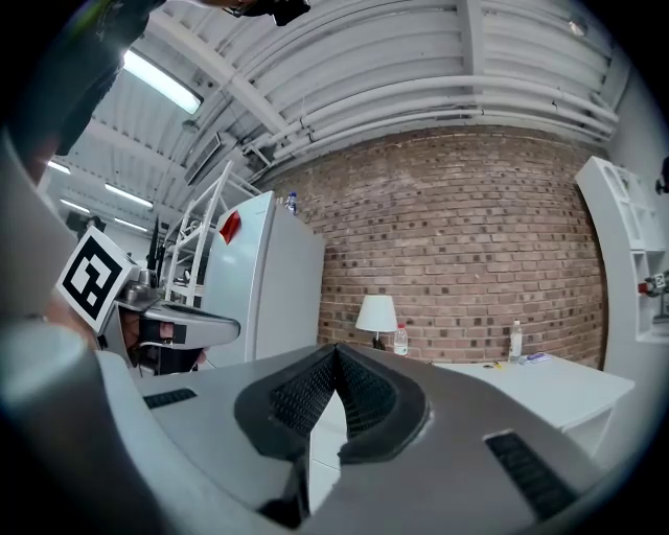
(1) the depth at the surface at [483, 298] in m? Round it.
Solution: Somewhere near 0.67 m.
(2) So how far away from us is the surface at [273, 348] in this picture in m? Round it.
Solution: The surface at [273, 348] sits about 0.63 m away.
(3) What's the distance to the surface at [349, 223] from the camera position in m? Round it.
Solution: 1.14 m.
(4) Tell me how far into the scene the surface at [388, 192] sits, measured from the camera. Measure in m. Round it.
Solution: The surface at [388, 192] sits about 1.05 m away.
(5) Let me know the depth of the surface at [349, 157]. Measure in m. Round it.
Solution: Approximately 1.30 m.
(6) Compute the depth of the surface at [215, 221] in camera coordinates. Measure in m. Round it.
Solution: Somewhere near 1.49 m.
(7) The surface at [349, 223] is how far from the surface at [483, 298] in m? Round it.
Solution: About 0.97 m apart.
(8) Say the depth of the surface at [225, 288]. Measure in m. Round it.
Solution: The camera is 0.63 m from the surface at [225, 288].
